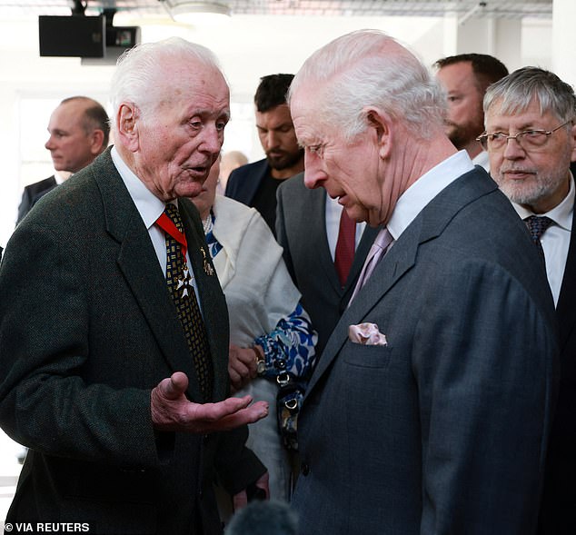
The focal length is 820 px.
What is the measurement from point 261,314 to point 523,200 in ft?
3.18

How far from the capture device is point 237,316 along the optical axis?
2586 millimetres

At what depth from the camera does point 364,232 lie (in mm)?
2846

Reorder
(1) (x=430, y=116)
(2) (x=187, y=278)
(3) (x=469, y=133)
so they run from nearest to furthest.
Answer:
1. (1) (x=430, y=116)
2. (2) (x=187, y=278)
3. (3) (x=469, y=133)

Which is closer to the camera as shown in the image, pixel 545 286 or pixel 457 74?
pixel 545 286

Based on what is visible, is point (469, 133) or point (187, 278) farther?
point (469, 133)

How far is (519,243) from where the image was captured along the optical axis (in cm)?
151

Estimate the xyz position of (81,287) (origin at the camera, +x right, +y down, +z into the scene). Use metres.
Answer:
(-0.42, 0.04, 1.67)

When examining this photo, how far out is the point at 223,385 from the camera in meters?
1.98

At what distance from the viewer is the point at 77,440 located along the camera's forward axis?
5.27 ft

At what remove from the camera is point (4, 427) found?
1715 millimetres

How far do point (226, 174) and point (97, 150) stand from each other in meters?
3.66

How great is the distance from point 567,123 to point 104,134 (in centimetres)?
350

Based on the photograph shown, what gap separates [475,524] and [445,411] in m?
0.20

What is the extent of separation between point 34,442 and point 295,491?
1.85ft

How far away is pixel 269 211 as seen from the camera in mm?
3959

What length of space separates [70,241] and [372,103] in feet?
2.20

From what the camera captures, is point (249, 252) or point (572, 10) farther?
point (572, 10)

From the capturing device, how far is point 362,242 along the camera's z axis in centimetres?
282

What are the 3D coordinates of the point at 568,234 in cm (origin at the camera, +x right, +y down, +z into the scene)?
(92, -11, 269)

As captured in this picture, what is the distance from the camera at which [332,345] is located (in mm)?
1684

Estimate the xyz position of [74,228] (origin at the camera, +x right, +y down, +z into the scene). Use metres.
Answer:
(-0.44, -0.08, 1.70)

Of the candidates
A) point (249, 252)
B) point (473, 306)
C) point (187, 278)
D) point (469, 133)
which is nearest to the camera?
point (473, 306)
